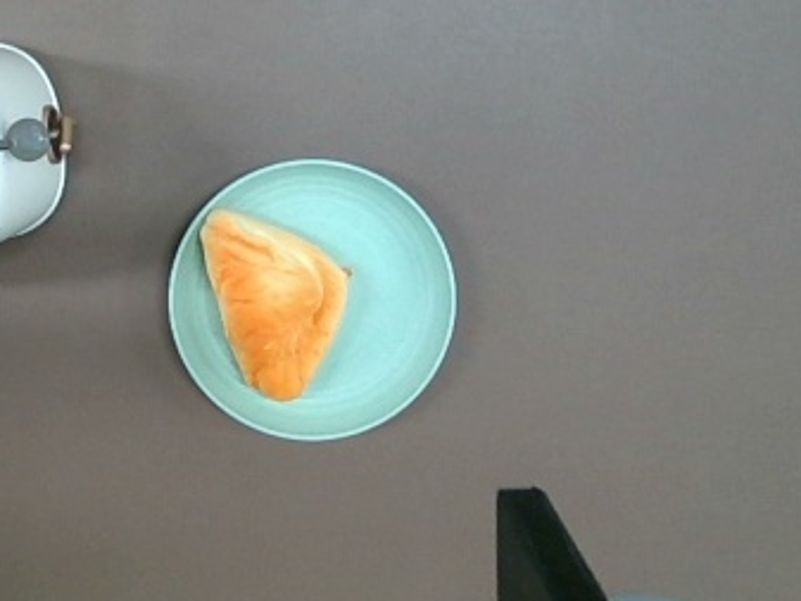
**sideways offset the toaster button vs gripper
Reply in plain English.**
Approximately 140 mm to the left.

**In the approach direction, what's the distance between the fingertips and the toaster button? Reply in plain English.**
363 mm more.

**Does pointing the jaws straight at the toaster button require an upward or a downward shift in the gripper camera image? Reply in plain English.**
Looks like up.

